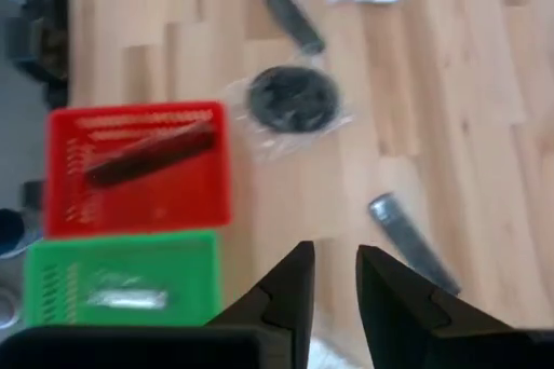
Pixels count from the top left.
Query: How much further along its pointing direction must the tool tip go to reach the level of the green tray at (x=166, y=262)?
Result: 20.0 centimetres
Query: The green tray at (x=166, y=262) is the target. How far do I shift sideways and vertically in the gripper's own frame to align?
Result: left: 14.3 centimetres; down: 12.5 centimetres
